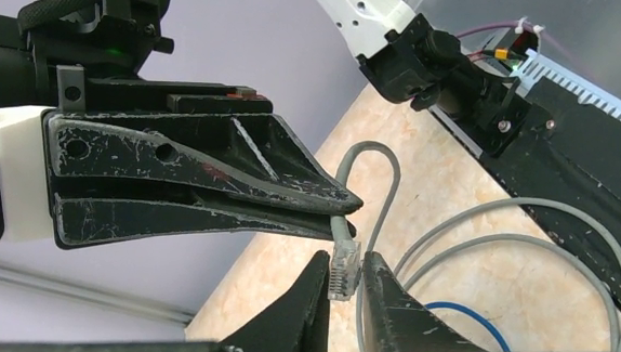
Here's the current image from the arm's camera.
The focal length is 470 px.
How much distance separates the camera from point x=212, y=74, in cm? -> 80
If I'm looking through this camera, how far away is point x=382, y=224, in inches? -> 25
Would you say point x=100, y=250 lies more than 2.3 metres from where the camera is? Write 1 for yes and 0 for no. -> 0
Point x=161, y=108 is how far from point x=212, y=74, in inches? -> 24
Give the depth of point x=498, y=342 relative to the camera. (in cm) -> 42
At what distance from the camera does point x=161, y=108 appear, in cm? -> 22
